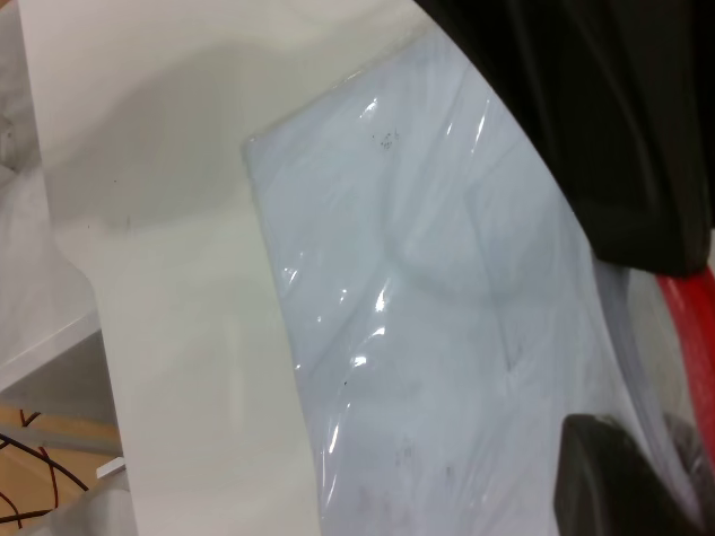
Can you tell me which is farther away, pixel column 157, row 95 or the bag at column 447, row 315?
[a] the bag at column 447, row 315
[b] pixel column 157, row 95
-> [b] pixel column 157, row 95
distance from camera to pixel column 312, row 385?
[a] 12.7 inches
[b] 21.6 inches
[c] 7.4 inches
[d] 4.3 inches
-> [a] 12.7 inches
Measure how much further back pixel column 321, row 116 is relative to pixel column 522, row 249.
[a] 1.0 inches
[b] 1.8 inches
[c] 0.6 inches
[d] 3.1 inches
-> [d] 3.1 inches
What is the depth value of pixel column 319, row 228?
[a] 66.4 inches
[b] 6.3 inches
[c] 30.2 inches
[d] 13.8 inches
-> [d] 13.8 inches
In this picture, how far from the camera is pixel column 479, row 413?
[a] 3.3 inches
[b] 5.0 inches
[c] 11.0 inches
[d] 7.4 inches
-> [c] 11.0 inches
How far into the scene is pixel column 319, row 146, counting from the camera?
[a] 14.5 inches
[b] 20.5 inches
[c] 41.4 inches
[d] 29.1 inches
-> [a] 14.5 inches
